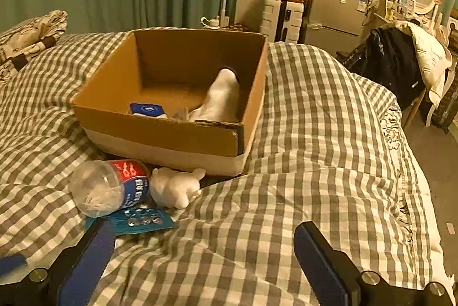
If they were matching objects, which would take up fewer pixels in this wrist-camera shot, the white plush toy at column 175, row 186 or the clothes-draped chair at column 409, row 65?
the clothes-draped chair

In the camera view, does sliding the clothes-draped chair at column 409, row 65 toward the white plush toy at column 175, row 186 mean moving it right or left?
left

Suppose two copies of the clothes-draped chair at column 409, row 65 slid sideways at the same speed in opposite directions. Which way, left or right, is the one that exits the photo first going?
right

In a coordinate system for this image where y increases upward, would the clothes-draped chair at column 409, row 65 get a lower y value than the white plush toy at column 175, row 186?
no

